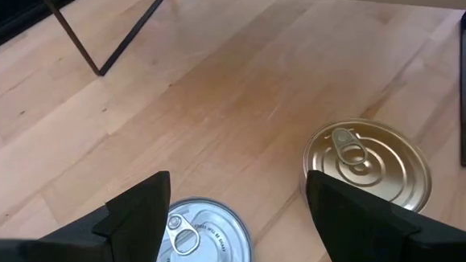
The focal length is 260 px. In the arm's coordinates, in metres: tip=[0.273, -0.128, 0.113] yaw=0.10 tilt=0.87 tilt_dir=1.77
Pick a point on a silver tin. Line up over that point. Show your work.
Silver tin: at (198, 250)
Where the gripper would land: (240, 234)
Offset right in the picture ≈ -0.034 m
Offset up in the picture ≈ -0.012 m
Picture right, in the arm's axes = (cos(yaw), sin(yaw)) = (cos(0.10), sin(0.10)) = (0.995, 0.100)
Picture up, in the arm's axes = (-sin(yaw), cos(yaw)) = (-0.100, 0.995)
Move = offset right × picture right + offset up × picture up = -0.034 × (0.995, 0.100) + (-0.012) × (-0.100, 0.995) = (-0.033, -0.015) m
Goal = tip + move = (0.273, -0.128) + (-0.033, -0.015) = (0.240, -0.143) m
Distance to move = √((-0.033)² + (-0.015)²) = 0.036 m
Already lined up (within 0.02 m)? 0.036 ≥ 0.02, so no
